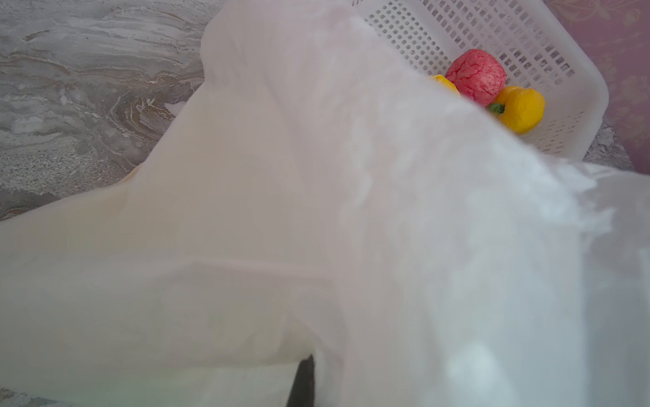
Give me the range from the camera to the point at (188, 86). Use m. That's 0.312 m.
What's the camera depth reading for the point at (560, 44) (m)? Estimated at 0.386 m.
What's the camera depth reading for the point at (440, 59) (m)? That's 0.438 m.
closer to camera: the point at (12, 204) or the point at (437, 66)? That's the point at (12, 204).
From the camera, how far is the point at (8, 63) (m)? It's about 0.262 m away.
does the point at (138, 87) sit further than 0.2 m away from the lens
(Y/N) Y
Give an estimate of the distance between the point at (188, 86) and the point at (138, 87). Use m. Roughly 0.049 m.
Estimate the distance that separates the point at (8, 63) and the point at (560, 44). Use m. Looks like 0.634 m.
